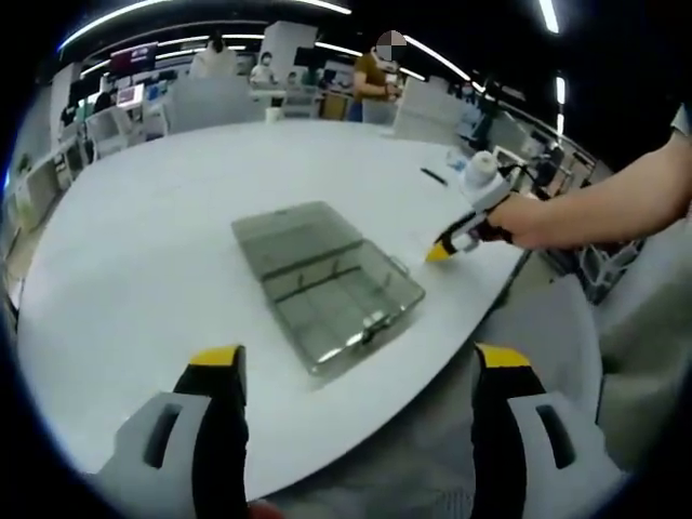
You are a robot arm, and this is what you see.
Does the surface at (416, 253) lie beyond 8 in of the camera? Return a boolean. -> true
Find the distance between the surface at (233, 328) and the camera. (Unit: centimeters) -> That's 22.7 cm.
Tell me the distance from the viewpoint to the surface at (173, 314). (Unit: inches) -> Looks like 8.3 in.
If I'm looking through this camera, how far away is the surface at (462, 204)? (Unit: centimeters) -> The depth is 64.2 cm.
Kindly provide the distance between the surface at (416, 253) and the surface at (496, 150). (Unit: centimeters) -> My estimate is 110.4 cm.
